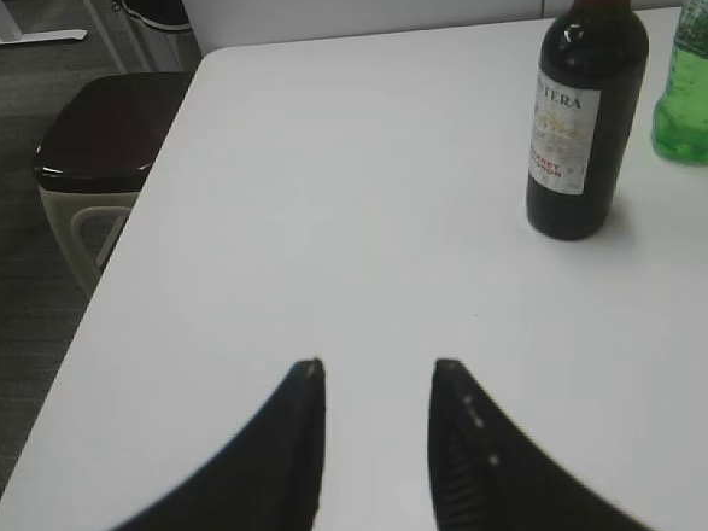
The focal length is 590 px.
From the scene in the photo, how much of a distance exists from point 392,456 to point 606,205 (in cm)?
24.2

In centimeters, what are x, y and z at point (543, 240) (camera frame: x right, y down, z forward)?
(14.7, -1.9, 45.9)

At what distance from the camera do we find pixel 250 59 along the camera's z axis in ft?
2.256

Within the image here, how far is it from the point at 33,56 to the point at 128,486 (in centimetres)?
229.5

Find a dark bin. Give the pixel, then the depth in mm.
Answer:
(103, 133), 997 mm

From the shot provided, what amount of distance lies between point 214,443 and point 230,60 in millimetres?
469

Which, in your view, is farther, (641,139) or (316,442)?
(641,139)

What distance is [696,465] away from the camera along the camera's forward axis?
340 millimetres

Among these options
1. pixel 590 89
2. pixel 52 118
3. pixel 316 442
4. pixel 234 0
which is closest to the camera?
pixel 316 442

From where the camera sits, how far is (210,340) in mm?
438

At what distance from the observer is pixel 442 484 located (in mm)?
106

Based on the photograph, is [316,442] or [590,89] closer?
[316,442]

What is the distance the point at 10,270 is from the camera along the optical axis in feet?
4.897

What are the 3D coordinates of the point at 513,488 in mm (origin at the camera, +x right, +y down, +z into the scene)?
(20, 28, 75)

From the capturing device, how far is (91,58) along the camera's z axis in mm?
2137

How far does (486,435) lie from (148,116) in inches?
40.81

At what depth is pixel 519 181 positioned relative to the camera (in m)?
0.504

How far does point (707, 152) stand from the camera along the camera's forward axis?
1.566 ft
